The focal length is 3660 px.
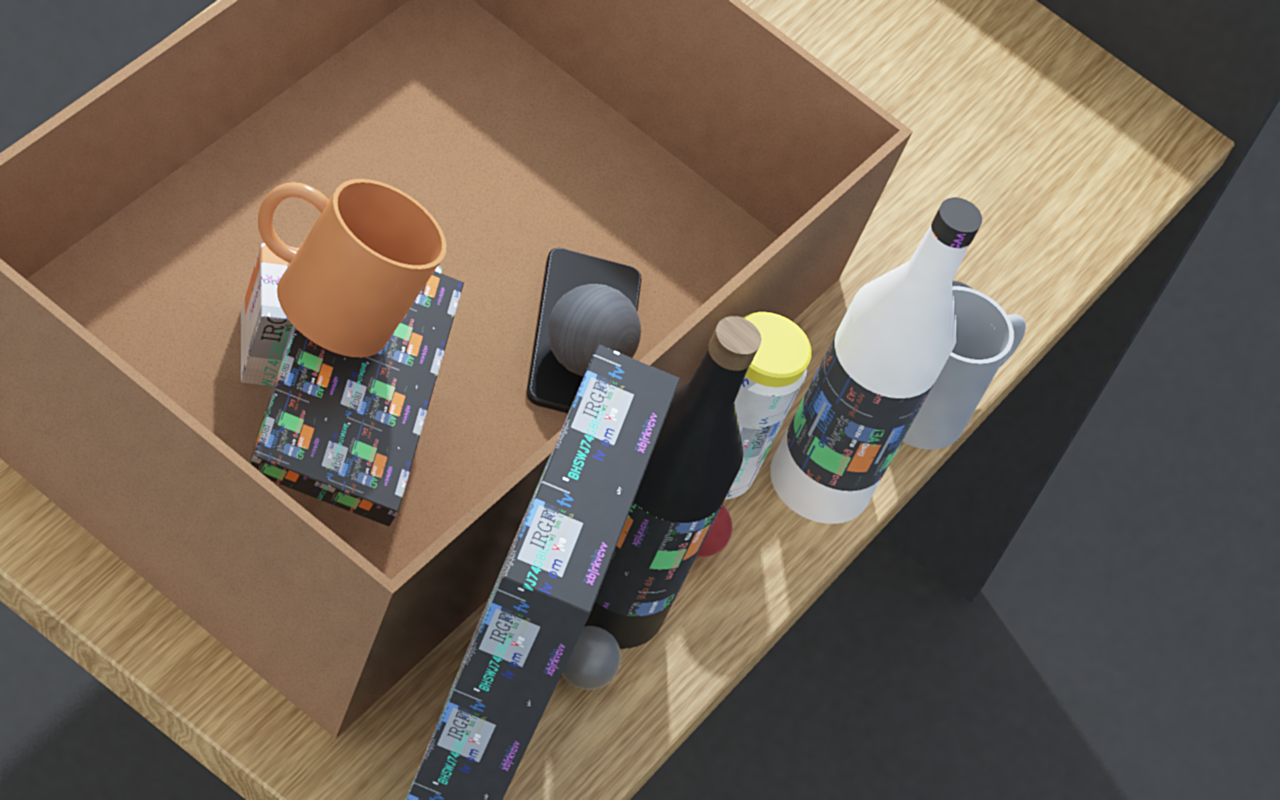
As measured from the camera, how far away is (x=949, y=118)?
2.903 metres

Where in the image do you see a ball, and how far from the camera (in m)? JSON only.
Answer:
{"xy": [593, 659], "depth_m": 2.439}

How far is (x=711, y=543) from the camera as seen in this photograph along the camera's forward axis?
2.538 meters

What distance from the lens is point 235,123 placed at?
105.60 inches

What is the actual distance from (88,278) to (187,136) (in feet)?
0.439

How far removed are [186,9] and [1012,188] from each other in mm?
1107

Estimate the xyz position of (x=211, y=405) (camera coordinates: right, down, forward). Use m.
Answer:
(-0.295, 0.004, 2.525)

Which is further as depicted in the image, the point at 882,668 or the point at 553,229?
the point at 882,668

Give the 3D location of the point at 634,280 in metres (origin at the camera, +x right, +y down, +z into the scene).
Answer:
(-0.004, -0.088, 2.692)

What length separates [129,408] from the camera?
7.638 feet

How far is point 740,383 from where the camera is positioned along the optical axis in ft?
7.599

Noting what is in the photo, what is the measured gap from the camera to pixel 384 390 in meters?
2.453

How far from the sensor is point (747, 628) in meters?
2.539

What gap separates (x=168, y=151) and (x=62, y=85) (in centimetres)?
98.0

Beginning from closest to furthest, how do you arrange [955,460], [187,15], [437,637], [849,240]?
[437,637], [849,240], [955,460], [187,15]

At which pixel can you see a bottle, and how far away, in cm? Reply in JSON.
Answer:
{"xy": [678, 491], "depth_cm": 235.9}

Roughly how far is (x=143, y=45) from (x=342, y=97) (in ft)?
3.052

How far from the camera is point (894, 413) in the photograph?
251.8cm

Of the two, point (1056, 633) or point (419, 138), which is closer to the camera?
point (419, 138)
